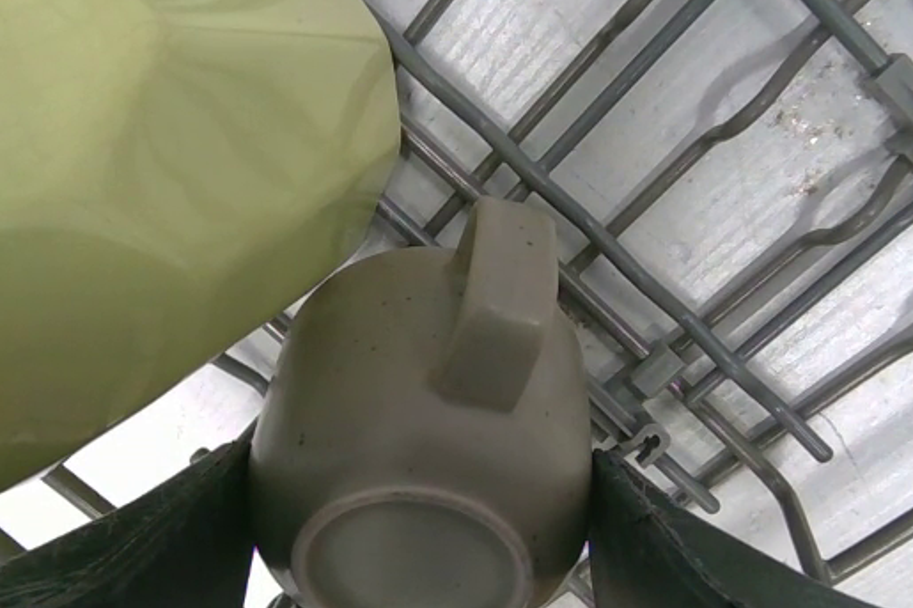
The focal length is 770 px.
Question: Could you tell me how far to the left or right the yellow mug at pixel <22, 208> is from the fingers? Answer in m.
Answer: 0.034 meters to the left, approximately.

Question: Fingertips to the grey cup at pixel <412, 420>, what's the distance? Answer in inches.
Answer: About 1.5 inches from the grey cup at pixel <412, 420>.

